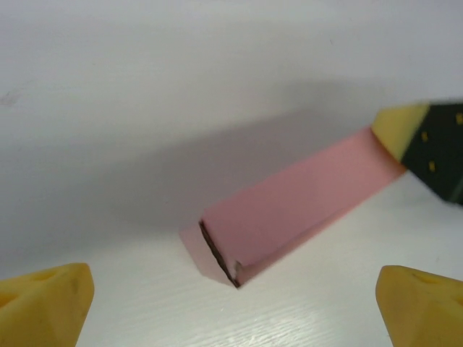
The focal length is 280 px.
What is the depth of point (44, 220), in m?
0.214
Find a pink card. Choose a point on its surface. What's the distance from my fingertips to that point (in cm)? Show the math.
Where the fingertips would meet: pixel (234, 278), depth ≈ 9.3 cm
Pink card: pixel (247, 231), depth ≈ 14.4 cm
Ahead = object depth − fingertip depth = 14.4 − 9.3 = 5.1 cm
Right of the fingertips ≈ 0.7 cm
Down from the fingertips ≈ -0.5 cm
Distance = √(ahead² + right² + down²) = √(5.1² + 0.7² + (-0.5)²) = 5.2 cm
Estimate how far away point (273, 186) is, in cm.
15.6
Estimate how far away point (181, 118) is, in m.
0.265
